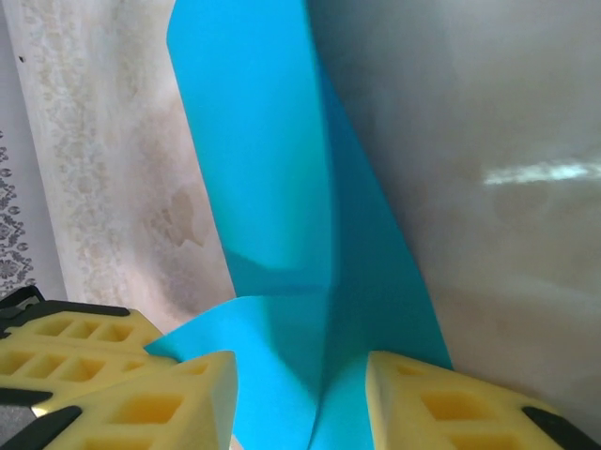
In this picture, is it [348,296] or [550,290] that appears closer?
[550,290]

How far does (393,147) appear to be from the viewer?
84 millimetres

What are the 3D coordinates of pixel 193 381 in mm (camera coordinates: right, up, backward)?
(-21, -30, -73)

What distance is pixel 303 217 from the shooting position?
104mm

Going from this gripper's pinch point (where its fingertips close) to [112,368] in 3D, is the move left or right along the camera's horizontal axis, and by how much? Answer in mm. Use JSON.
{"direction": "left", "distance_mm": 61}

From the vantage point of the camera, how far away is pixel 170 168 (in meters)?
0.179

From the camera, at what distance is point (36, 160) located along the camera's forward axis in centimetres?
58.7

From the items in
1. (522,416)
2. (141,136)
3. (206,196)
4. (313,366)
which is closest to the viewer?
(522,416)

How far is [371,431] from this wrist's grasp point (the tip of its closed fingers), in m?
0.025

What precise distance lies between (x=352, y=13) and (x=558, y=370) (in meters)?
0.086

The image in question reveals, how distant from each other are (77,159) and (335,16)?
13.15 inches

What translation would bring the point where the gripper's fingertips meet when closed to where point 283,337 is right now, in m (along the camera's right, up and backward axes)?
(-0.006, 0.001, -0.024)

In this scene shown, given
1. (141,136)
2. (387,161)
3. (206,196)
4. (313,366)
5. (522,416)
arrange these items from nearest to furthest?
(522,416) < (387,161) < (313,366) < (206,196) < (141,136)

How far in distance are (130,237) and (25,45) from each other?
0.381m

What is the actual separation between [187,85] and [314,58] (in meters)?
0.063

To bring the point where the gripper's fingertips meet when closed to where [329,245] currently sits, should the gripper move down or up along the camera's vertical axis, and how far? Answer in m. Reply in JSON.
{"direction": "up", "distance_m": 0.031}

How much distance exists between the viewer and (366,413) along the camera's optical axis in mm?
97

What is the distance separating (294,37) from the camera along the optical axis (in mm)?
93

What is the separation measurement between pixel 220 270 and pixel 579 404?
0.127m

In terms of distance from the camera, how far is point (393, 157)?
0.278 ft

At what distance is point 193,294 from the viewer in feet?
0.607

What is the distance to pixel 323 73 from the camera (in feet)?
0.303

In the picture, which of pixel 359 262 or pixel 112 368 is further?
pixel 112 368

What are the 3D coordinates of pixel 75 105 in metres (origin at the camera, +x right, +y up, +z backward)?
(-0.191, 0.105, -0.309)

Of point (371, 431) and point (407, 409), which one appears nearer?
point (407, 409)

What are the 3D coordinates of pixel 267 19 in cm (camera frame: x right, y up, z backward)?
(-0.9, 5.6, -9.8)

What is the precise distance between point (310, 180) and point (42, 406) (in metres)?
0.098
